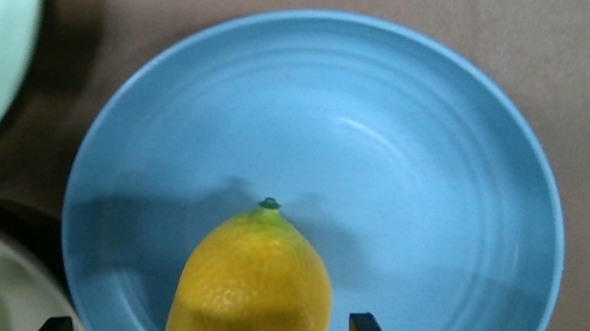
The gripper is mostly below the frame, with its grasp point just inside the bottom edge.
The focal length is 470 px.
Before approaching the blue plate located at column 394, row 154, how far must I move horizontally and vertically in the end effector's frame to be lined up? 7.4cm to the right, 5.4cm up
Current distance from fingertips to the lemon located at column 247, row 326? 1.4cm
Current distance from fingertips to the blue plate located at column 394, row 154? 9.9cm
